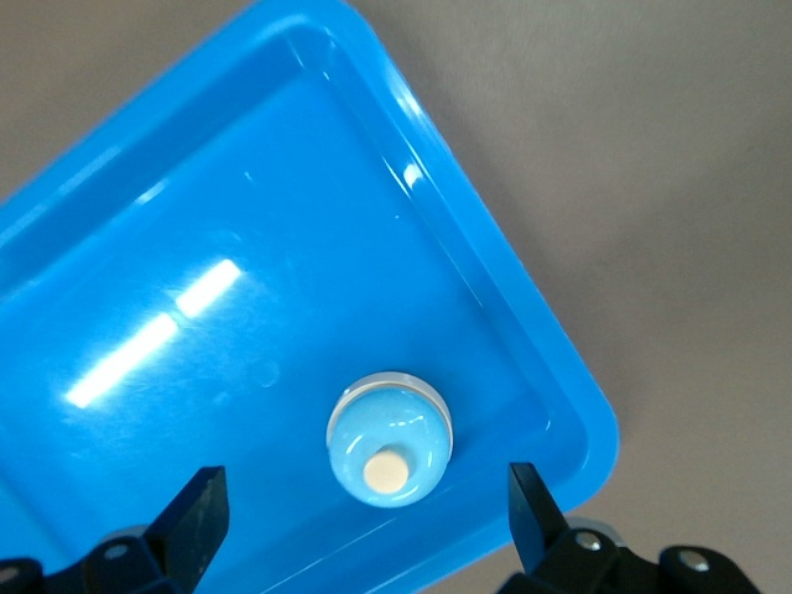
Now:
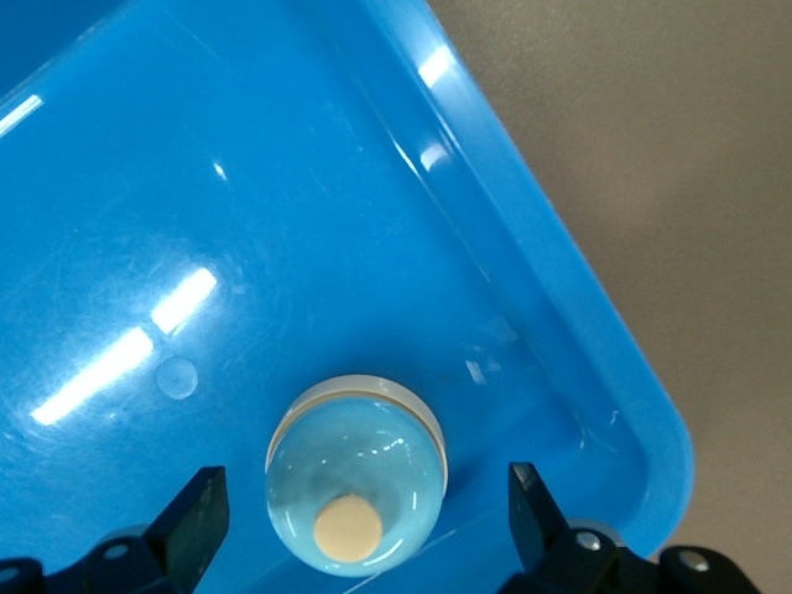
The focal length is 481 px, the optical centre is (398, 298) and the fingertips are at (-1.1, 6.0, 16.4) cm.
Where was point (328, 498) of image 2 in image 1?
[373, 453]
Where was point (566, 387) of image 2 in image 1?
[533, 380]
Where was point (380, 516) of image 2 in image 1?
[407, 465]
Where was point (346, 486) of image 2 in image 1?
[384, 445]
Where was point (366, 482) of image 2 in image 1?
[398, 442]
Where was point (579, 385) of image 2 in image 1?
[542, 380]
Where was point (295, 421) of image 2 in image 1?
[349, 402]
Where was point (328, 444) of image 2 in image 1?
[372, 419]
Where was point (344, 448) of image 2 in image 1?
[383, 421]
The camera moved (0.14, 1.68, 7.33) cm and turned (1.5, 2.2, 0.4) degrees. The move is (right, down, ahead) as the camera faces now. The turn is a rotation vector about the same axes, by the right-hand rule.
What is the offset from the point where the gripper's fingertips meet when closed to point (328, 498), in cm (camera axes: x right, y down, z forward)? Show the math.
Same point in image 1: (373, 453)
Lens distortion: small
Corrected for the turn = (373, 453) rotated by (-1.5, -2.2, -0.4) degrees = (355, 468)
Disparity in y = 468 - 498 = -30 px
Pixels from centre = 468 - 298 = 170 px
Depth = (focal length * move down - pixels from centre * move ahead) / disparity = (481 * 1.68 - 170 * 7.33) / (-30) = (808.08 - 1246.1) / (-30) = -438.02 / (-30) = 14.6 cm
Right of the camera = (x - centre x) * depth / focal length = (328 - 398) * 14.6 / 481 = -2.1 cm
Down from the camera = (y - centre y) * depth / focal length = (498 - 298) * 14.6 / 481 = 6.1 cm
From the fingertips = (right, down, depth) - fingertips = (-2.1, 6.1, 14.6) - (-1.1, 6.0, 16.4) = (-1.0, 0.1, -1.8) cm
Between the fingers? yes
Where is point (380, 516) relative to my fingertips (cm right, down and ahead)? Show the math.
Same point in image 1: (407, 465)
Lens distortion: small
Corrected for the turn = (407, 465) rotated by (-1.5, -2.2, -0.4) degrees = (390, 479)
Disparity in y = 479 - 516 = -37 px
Pixels from centre = 479 - 298 = 181 px
Depth = (focal length * move down - pixels from centre * move ahead) / disparity = (481 * 1.68 - 181 * 7.33) / (-37) = (808.08 - 1326.73) / (-37) = -518.65 / (-37) = 14.0 cm
Right of the camera = (x - centre x) * depth / focal length = (380 - 398) * 14.0 / 481 = -0.5 cm
Down from the camera = (y - centre y) * depth / focal length = (516 - 298) * 14.0 / 481 = 6.3 cm
From the fingertips = (right, down, depth) - fingertips = (-0.5, 6.3, 14.0) - (-1.1, 6.0, 16.4) = (0.6, 0.3, -2.4) cm
Between the fingers? yes
